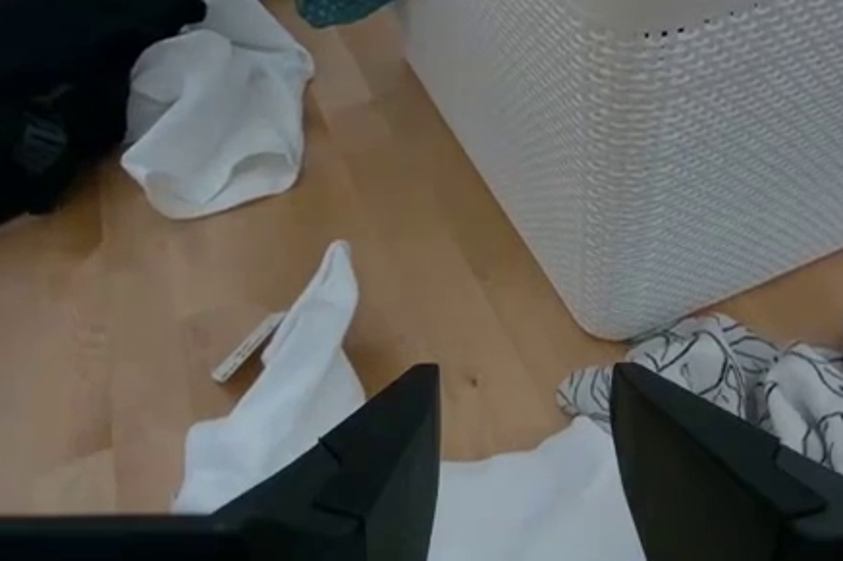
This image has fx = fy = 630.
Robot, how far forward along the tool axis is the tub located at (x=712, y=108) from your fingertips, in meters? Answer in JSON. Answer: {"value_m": 0.116}
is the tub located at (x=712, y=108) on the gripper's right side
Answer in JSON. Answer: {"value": true}
